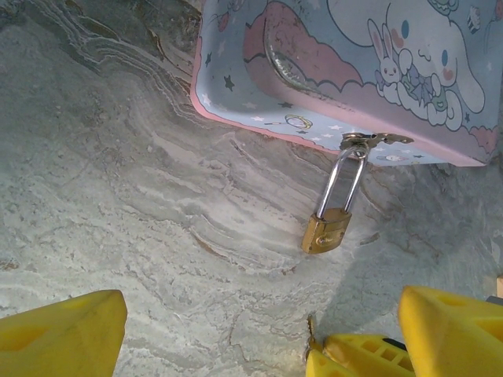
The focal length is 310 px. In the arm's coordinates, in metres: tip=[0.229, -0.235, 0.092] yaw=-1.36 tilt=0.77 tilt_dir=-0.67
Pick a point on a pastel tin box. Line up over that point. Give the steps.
Pastel tin box: pixel (308, 72)
Spot straight below the gripper: (165, 257)
Gap right in the image: about 0.022 m
Gap up in the image: about 0.075 m
Image right, in the arm's axes = (cos(yaw), sin(yaw)) = (cos(-1.36), sin(-1.36)) = (0.209, -0.978)
Image up, in the arm's axes = (-sin(yaw), cos(yaw)) = (0.978, 0.209)
Move = gap right * image right + gap up * image up = 0.022 * (0.209, -0.978) + 0.075 * (0.978, 0.209) = (0.078, -0.006) m
Target = tip + move = (0.229, -0.235) + (0.078, -0.006) = (0.307, -0.241) m
Length of the move = sqrt(0.078^2 + (-0.006)^2) = 0.078 m
Lined up already (within 0.02 m)? 0.078 >= 0.02, so no
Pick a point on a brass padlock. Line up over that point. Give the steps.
Brass padlock: pixel (327, 225)
Spot straight below the gripper: (165, 257)
Gap right in the image: about 0.092 m
Gap up in the image: about 0.012 m
Image right, in the arm's axes = (cos(yaw), sin(yaw)) = (cos(-1.36), sin(-1.36)) = (0.209, -0.978)
Image up, in the arm's axes = (-sin(yaw), cos(yaw)) = (0.978, 0.209)
Move = gap right * image right + gap up * image up = 0.092 * (0.209, -0.978) + 0.012 * (0.978, 0.209) = (0.031, -0.087) m
Target = tip + move = (0.229, -0.235) + (0.031, -0.087) = (0.260, -0.322) m
Length of the move = sqrt(0.031^2 + (-0.087)^2) = 0.092 m
Lined up already (within 0.02 m)? 0.092 >= 0.02, so no
